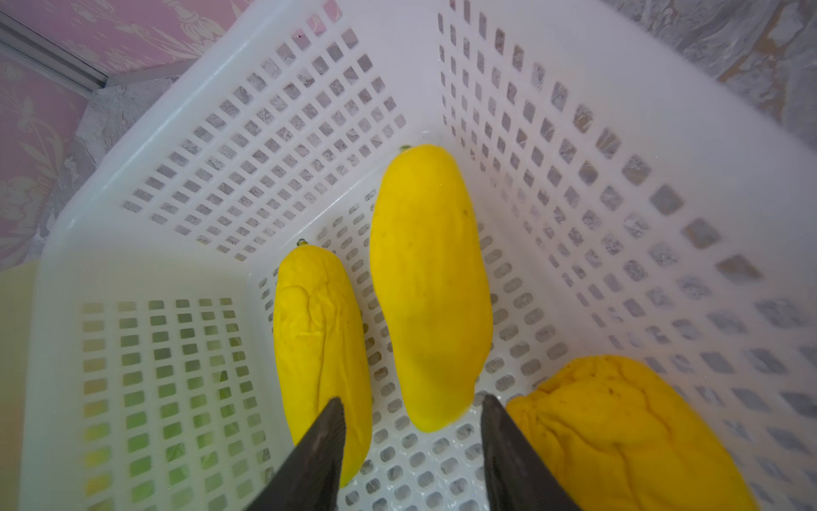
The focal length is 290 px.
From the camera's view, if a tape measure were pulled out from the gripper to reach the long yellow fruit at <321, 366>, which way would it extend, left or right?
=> left
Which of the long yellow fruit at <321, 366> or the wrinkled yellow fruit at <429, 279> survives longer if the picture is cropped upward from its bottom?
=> the wrinkled yellow fruit
